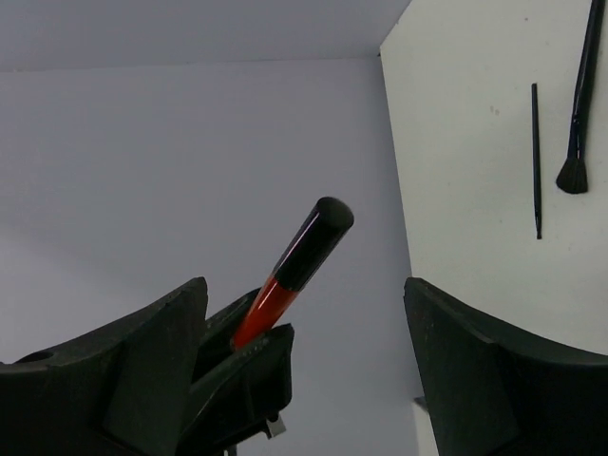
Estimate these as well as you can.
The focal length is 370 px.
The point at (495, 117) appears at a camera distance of 45 centimetres.
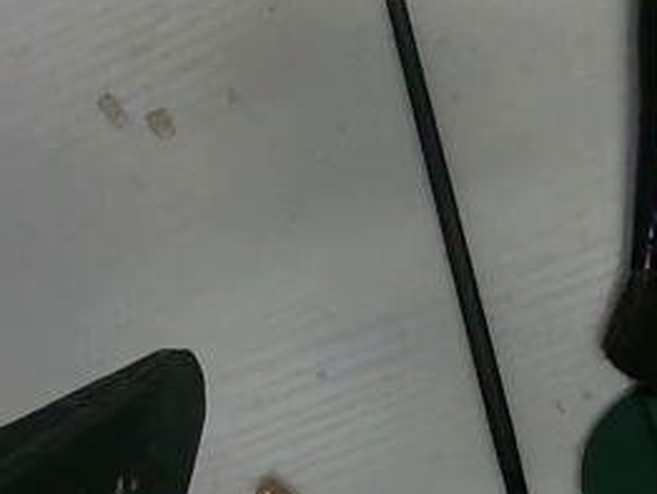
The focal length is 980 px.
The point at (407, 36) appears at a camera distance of 23 centimetres.
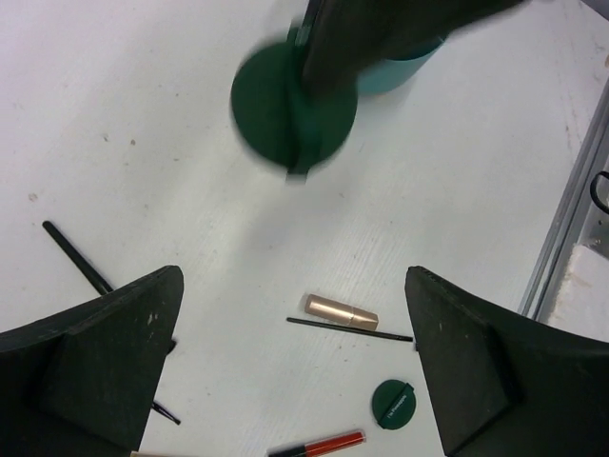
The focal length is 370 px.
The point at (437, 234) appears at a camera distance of 45 centimetres.
